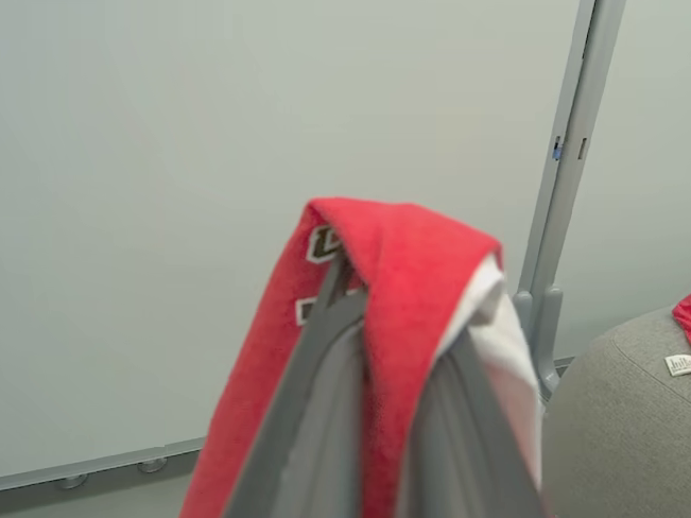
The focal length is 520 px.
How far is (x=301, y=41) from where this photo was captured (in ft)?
1.776

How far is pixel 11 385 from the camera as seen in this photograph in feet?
1.943

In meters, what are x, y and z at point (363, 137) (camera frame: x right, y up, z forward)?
(0.023, 0.149, 0.622)

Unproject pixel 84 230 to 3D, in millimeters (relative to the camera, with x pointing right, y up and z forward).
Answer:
(-270, 30, 548)

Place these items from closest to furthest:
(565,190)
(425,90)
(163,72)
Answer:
(163,72) < (425,90) < (565,190)

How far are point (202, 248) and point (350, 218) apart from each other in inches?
21.30

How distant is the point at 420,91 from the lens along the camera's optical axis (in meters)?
0.624

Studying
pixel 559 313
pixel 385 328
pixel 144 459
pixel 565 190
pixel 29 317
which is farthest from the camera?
pixel 559 313

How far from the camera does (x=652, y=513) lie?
49.0cm

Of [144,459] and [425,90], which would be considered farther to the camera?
[144,459]

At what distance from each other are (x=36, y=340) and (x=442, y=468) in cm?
62.5

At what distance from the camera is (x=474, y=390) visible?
7.0 cm

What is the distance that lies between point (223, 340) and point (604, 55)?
2.166 feet

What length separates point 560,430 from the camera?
60.2cm

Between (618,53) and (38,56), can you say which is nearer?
(38,56)

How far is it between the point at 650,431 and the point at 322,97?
0.480 meters

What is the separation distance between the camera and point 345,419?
0.068m

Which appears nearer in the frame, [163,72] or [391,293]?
[391,293]

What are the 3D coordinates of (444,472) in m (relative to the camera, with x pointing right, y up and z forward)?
(0.012, -0.025, 0.063)

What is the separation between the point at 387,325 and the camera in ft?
0.245

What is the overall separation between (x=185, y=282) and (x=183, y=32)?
27.9cm

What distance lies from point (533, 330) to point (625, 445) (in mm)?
375

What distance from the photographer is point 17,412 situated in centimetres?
60.9
